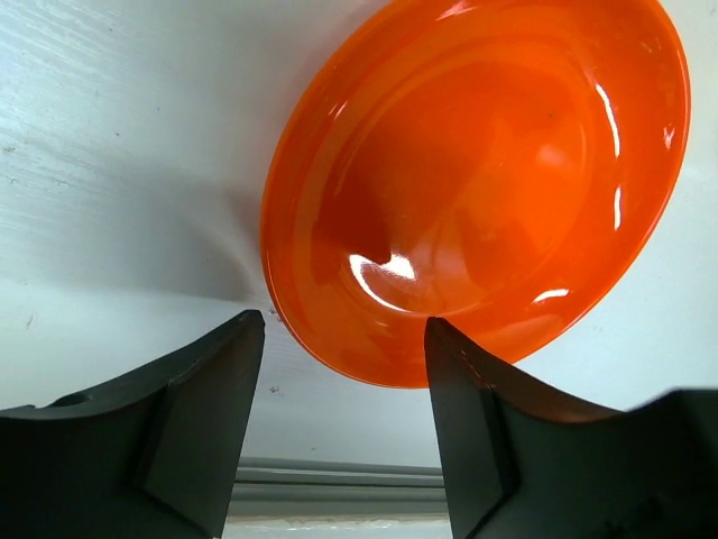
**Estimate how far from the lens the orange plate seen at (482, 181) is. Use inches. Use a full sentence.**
In this image, the depth of the orange plate seen at (482, 181) is roughly 5.9 inches.

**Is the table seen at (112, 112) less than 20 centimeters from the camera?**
Yep.

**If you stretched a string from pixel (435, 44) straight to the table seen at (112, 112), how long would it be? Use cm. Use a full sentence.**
Pixel (435, 44) and the table seen at (112, 112) are 8.5 centimeters apart.

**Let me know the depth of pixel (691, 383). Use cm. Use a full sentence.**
Pixel (691, 383) appears at a camera distance of 29.9 centimeters.

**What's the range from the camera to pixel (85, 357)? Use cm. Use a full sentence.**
From where the picture was taken, pixel (85, 357) is about 14.8 centimeters away.

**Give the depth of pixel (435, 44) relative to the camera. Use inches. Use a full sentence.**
The range from the camera to pixel (435, 44) is 4.6 inches.

